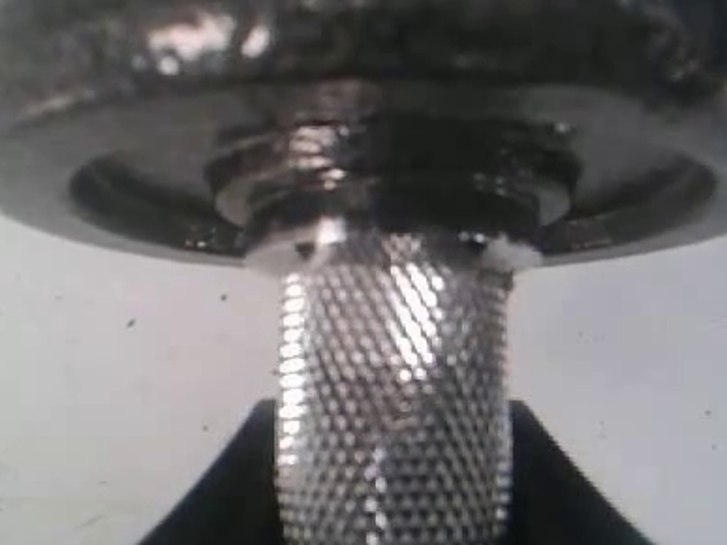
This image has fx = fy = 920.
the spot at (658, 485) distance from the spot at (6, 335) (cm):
12.3
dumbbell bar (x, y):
(391, 519)
